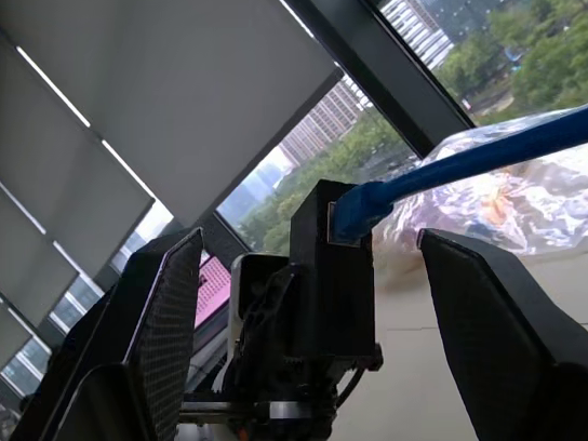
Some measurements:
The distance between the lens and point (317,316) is 13.7 centimetres.
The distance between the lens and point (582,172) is 44.5 centimetres.
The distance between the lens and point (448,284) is 8.9 centimetres.
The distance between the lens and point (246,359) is 18.9 centimetres.
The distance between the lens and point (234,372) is 20.1 centimetres.
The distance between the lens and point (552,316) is 6.8 centimetres.
